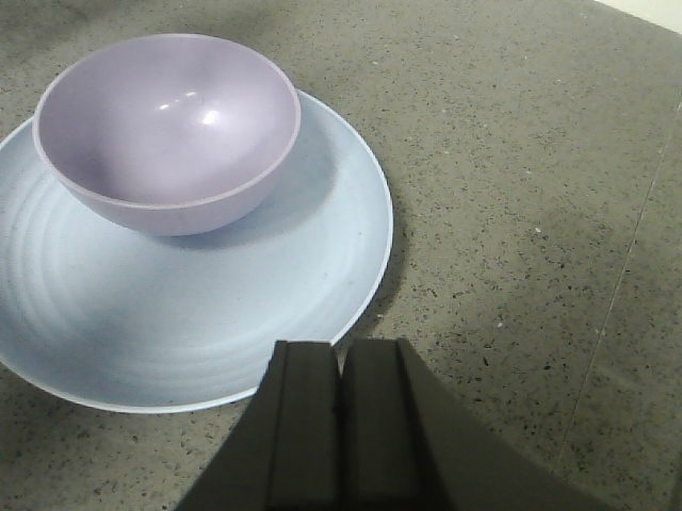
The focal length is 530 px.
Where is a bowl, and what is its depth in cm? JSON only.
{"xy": [166, 130], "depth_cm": 33.7}
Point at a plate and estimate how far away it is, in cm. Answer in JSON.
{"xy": [122, 319], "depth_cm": 26.7}
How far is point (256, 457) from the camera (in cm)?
7.4
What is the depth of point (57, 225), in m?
0.29
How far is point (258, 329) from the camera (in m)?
0.27
